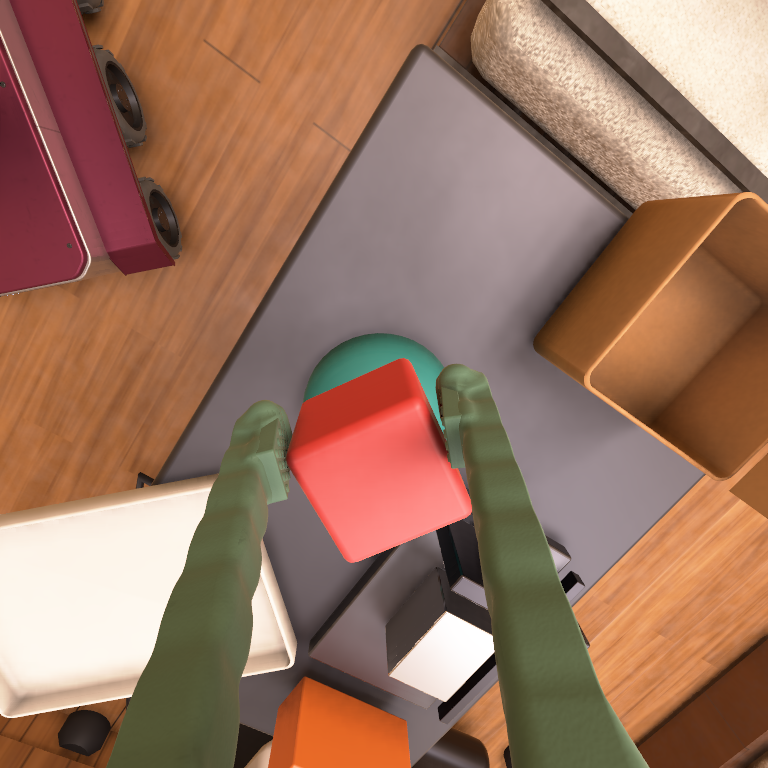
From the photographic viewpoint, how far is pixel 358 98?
3.173 feet

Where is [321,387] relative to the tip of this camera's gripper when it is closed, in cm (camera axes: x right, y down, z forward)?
(-3.6, -0.9, 14.3)

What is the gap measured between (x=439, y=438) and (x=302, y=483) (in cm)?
4.7

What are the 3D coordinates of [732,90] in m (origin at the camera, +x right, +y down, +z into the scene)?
(0.450, -0.379, 0.584)

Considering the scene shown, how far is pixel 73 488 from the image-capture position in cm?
124.3

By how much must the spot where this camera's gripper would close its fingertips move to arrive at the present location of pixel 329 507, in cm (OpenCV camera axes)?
(-1.1, 3.0, -2.1)

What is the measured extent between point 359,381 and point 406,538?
0.062m

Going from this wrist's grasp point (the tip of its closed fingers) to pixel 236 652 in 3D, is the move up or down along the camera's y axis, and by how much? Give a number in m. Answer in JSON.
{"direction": "down", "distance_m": 0.037}

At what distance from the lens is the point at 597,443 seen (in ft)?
1.252

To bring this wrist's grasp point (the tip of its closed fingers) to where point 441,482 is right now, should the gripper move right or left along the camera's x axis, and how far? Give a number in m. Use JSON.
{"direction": "right", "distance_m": 0.027}

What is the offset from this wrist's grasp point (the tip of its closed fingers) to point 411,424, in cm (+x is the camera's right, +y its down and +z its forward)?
(1.6, 0.1, -3.0)

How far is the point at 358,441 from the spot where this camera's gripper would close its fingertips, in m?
0.030

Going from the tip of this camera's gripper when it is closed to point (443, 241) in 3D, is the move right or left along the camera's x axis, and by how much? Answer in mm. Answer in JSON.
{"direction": "right", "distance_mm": 50}

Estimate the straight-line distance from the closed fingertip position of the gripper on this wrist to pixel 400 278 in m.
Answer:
0.181

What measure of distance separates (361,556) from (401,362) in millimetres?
73

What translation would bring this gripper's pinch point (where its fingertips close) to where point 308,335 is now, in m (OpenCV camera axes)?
(-0.049, -0.048, 0.167)

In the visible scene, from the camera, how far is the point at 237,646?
8.2 centimetres

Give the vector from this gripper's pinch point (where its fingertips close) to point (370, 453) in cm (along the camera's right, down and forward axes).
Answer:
(0.3, 1.1, -2.7)

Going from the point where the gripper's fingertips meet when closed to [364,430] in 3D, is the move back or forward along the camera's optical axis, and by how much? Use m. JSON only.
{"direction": "back", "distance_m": 0.030}

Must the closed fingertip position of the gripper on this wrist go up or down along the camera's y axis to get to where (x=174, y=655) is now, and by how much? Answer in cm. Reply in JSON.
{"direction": "down", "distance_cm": 3.2}
